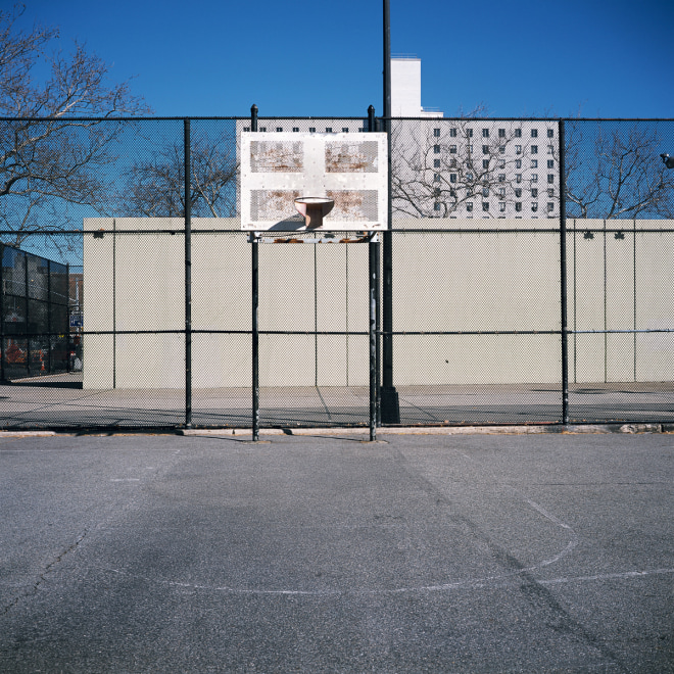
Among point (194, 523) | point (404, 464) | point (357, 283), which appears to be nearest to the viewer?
point (194, 523)

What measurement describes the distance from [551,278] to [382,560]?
15940 millimetres

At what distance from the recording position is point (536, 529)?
16.2ft

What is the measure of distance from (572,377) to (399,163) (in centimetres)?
1849

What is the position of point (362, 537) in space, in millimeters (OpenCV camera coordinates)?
(194, 1553, 4754)

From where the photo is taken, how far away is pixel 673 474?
6.88 metres

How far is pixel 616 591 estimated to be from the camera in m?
3.71

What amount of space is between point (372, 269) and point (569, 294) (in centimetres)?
1175

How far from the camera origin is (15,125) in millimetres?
17672

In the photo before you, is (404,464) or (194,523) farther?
(404,464)

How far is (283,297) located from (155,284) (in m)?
3.71

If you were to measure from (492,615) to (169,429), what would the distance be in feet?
24.7

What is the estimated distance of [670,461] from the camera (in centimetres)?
761

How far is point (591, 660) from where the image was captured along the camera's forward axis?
293 centimetres

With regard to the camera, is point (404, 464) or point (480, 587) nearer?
point (480, 587)

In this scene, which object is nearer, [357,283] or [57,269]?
[357,283]

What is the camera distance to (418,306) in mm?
18547

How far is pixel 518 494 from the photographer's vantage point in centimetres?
604

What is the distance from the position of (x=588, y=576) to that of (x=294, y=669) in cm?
212

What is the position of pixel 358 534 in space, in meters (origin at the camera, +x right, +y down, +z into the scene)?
(0.17, 1.55, 4.82)

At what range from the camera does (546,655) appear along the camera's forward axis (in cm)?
298

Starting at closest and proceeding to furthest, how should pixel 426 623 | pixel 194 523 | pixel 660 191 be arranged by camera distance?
pixel 426 623 → pixel 194 523 → pixel 660 191

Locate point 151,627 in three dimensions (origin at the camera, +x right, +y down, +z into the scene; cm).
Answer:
(-99, 156, 329)
